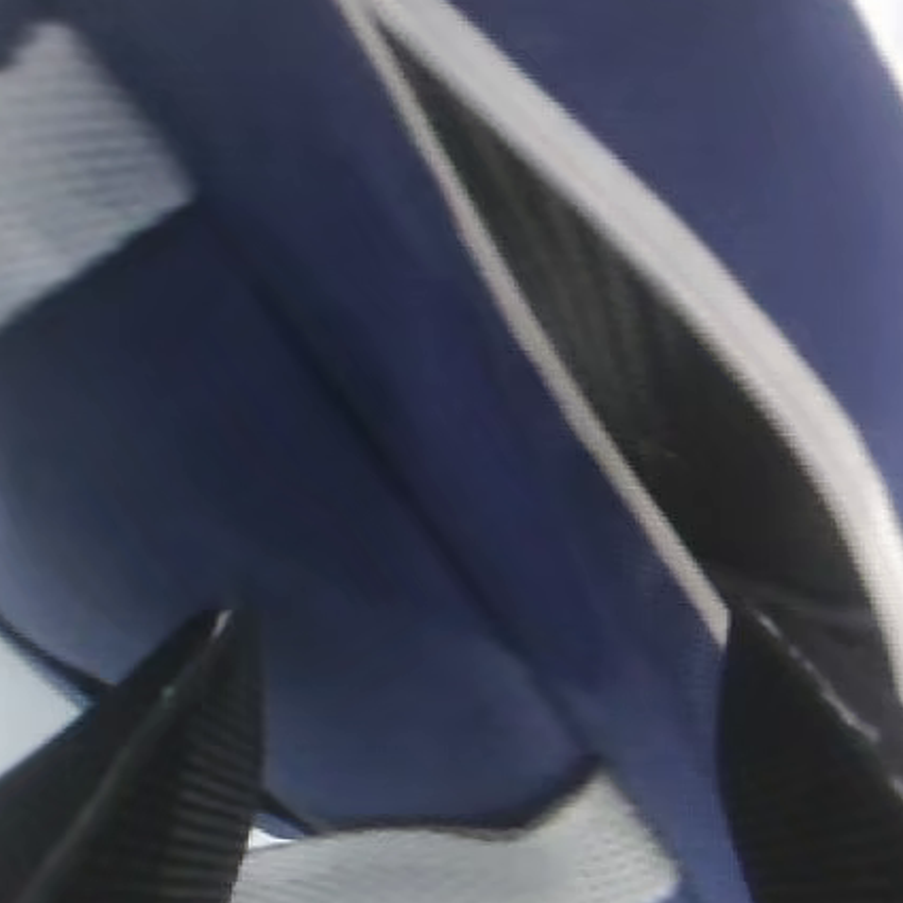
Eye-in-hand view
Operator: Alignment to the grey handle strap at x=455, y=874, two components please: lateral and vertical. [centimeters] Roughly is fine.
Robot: left by 0 cm; down by 3 cm
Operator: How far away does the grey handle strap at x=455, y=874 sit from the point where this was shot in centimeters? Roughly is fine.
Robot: roughly 14 cm
